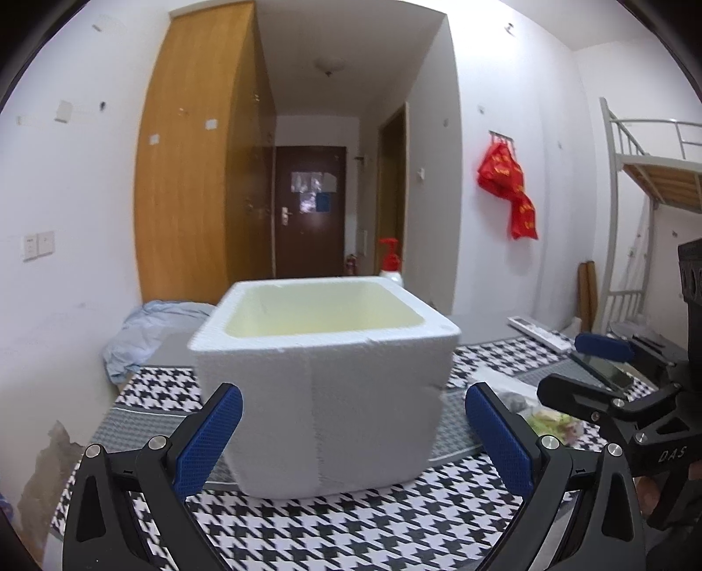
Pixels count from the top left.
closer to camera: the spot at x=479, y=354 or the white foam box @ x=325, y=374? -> The white foam box @ x=325, y=374.
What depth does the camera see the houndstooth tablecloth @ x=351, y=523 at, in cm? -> 17.6 centimetres.
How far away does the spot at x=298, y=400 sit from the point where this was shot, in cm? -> 15.9 centimetres.
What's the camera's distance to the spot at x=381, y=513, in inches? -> 7.3 inches.
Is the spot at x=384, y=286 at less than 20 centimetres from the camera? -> No.
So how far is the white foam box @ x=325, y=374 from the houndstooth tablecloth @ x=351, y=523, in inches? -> 5.8 inches.
